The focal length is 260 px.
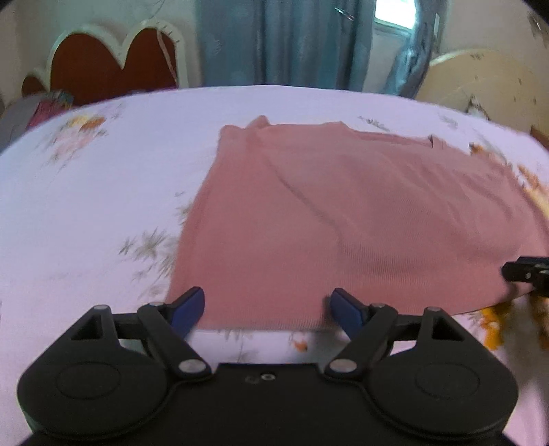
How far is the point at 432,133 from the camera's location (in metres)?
0.379

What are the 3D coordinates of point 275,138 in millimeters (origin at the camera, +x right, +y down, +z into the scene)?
(7, -117, 301)

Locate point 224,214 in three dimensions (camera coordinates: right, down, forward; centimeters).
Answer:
(-3.6, -1.5, 20.3)

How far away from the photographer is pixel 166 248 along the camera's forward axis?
0.632 ft

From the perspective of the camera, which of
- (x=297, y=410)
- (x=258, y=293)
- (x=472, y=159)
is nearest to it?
(x=297, y=410)

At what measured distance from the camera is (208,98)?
1.429ft

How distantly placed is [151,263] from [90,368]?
0.140 meters

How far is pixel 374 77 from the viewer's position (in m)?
1.170

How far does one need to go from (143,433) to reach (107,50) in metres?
1.714

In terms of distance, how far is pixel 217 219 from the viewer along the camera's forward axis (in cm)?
19.8

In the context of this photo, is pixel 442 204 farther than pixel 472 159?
No

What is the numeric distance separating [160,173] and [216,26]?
118.2cm

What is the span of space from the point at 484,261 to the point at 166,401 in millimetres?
262

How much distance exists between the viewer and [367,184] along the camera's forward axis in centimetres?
23.6

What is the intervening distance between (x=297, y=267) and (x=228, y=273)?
4.7cm

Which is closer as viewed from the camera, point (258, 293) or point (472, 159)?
point (258, 293)

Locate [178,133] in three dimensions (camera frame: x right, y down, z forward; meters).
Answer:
(-0.132, -0.144, 0.335)

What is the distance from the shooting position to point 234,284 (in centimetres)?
16.6

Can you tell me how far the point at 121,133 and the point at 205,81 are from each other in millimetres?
1083

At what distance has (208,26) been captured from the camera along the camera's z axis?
0.943m

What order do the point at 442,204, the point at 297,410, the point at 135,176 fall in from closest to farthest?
the point at 297,410
the point at 442,204
the point at 135,176

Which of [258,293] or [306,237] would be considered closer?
[258,293]

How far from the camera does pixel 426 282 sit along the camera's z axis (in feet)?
0.553
